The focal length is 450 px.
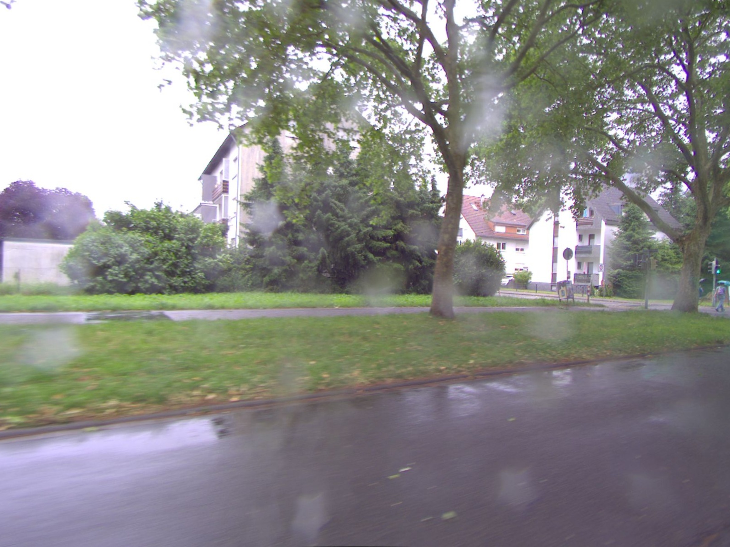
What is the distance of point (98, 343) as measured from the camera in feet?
23.0

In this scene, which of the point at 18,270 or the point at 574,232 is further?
the point at 574,232

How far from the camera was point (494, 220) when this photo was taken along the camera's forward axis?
6376 cm

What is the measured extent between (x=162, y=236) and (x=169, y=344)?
685 inches

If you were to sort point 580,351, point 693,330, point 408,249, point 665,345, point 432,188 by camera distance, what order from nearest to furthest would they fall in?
1. point 580,351
2. point 665,345
3. point 693,330
4. point 408,249
5. point 432,188

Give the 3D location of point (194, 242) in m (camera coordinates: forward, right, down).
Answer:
(22.67, -8.65, -1.49)

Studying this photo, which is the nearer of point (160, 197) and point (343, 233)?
point (160, 197)

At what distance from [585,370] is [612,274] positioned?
4000cm

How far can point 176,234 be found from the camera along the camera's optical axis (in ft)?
72.8

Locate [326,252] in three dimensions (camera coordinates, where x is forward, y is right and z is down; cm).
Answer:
(2733, -233, -123)

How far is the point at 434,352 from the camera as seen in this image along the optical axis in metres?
7.71

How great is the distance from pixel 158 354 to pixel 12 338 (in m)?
2.67

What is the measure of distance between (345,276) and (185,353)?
21344mm

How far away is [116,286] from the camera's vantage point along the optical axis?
65.5 ft

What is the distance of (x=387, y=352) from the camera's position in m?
7.57

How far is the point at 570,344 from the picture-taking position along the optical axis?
9.32 metres

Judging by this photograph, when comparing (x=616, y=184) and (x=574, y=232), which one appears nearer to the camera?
(x=616, y=184)

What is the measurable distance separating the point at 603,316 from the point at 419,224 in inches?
641

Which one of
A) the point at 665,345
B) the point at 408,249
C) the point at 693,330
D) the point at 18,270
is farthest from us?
the point at 408,249

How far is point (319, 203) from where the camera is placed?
26578 millimetres

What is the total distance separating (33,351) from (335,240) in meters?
21.0

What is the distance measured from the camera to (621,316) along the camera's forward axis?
1513cm

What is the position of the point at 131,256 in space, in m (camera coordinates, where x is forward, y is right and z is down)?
(19.94, -10.45, -0.73)
